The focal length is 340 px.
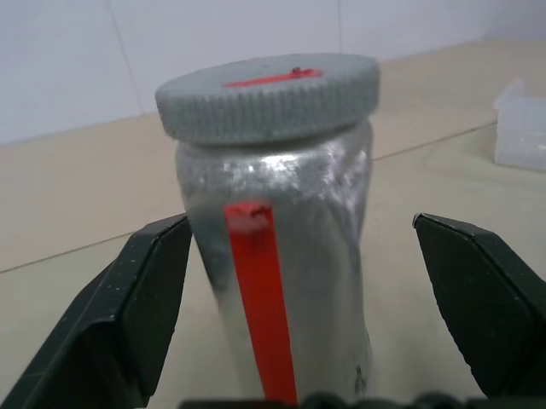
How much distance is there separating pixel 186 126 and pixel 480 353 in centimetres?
7.7

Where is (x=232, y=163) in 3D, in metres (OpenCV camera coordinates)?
(-0.008, -0.008, 0.061)

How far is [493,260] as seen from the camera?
6.9 cm

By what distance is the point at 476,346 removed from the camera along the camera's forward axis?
73mm

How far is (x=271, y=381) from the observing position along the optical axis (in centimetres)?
7.8

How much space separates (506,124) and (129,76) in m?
0.550

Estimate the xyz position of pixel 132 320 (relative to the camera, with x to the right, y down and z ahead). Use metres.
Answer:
(-0.026, 0.021, 0.061)

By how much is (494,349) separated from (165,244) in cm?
7.3

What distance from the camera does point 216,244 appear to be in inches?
2.69

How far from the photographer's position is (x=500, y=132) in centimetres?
24.4

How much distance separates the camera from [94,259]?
223 millimetres

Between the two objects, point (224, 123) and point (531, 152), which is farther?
point (531, 152)

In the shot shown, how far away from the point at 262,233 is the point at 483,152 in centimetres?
28.7

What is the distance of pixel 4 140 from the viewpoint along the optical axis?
0.534 metres

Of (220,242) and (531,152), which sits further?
(531,152)

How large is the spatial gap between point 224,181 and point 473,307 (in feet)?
0.200

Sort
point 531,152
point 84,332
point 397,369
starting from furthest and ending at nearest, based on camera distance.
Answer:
point 531,152
point 397,369
point 84,332

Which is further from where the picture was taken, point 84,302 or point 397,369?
point 397,369

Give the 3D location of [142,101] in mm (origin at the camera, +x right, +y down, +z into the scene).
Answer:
(-232, -184, 587)

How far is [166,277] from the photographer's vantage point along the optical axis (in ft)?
0.252

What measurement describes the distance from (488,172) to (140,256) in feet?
0.873

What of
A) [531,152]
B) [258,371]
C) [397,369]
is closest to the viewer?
[258,371]

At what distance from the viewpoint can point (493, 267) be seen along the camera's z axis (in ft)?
0.222
